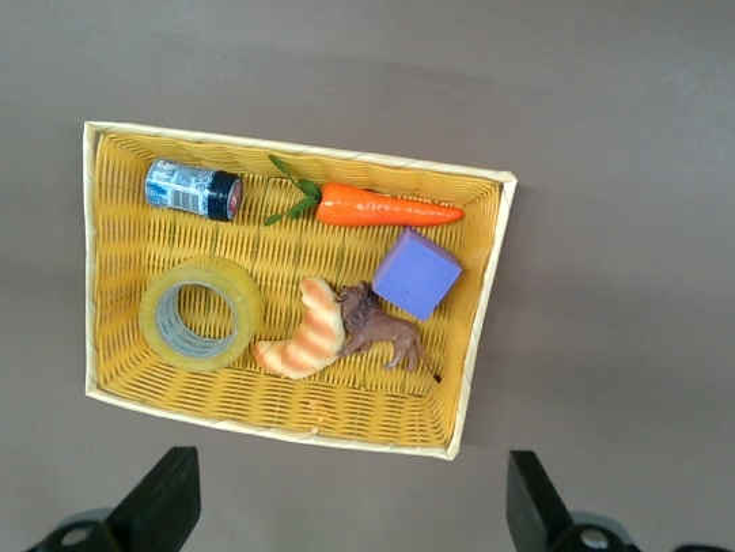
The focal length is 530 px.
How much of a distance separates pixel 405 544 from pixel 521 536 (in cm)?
56.7

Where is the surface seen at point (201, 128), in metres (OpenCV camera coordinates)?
(-0.166, -0.148, 0.535)

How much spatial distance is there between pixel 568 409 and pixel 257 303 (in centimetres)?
36.0

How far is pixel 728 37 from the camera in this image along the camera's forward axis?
18.63 inches

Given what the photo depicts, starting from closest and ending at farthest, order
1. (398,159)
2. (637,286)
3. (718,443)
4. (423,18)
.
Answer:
1. (398,159)
2. (423,18)
3. (637,286)
4. (718,443)

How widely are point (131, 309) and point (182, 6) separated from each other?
1.022ft

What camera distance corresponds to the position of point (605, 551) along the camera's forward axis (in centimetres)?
9.8

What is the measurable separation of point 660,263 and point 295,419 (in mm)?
413

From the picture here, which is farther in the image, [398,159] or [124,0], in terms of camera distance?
[124,0]

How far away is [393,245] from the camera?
1.775 ft

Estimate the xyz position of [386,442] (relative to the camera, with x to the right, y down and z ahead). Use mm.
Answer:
(20, 168, 531)

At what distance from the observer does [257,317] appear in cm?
55.1

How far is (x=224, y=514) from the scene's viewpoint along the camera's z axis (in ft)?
2.11

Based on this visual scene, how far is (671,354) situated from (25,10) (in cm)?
74.5

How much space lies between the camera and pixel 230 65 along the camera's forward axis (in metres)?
0.52

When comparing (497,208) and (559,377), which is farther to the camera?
(559,377)

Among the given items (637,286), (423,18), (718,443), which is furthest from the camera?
(718,443)

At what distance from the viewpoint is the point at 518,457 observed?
139mm

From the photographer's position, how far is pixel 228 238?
1.829 feet

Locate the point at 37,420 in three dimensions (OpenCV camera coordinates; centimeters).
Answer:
(-38.6, 17.0, 63.2)

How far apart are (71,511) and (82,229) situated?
0.35m

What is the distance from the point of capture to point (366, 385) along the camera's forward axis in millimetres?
580

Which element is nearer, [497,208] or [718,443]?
[497,208]
